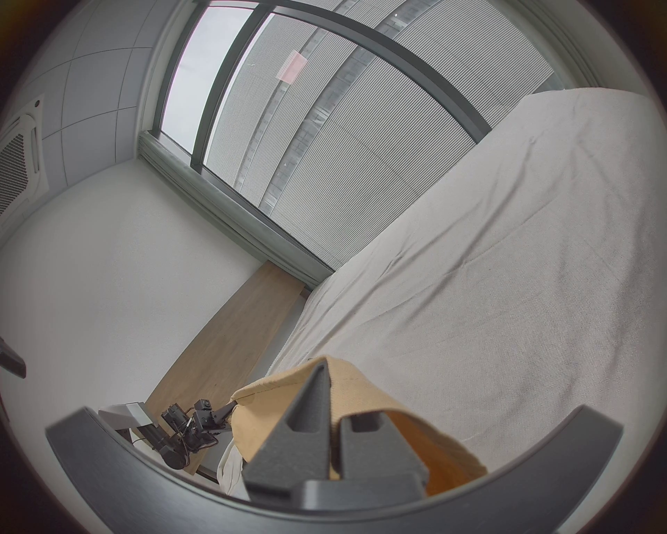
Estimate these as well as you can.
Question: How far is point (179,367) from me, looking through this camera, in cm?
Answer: Approximately 70.6cm.

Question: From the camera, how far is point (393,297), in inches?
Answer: Approximately 19.4in.

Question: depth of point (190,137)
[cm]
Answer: Approximately 115.9cm.

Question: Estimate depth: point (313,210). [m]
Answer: Approximately 1.276m.

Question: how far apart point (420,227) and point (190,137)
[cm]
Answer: Approximately 202.4cm.

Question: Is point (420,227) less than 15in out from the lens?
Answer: No.

